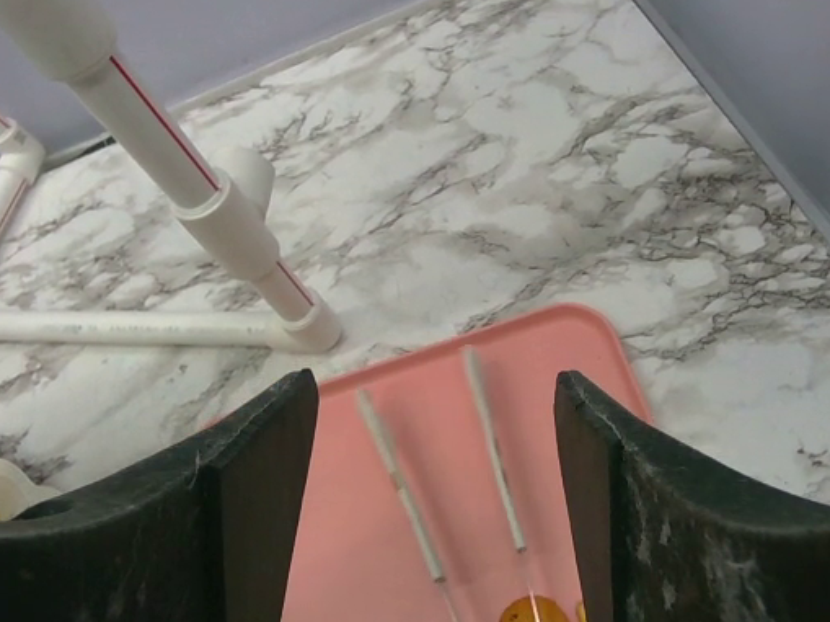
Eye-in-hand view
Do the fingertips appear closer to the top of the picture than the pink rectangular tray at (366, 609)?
yes
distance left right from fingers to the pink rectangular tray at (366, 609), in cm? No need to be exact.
left: 5 cm
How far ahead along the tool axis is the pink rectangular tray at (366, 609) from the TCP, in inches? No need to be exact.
1 in
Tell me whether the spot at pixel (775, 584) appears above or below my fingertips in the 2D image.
below
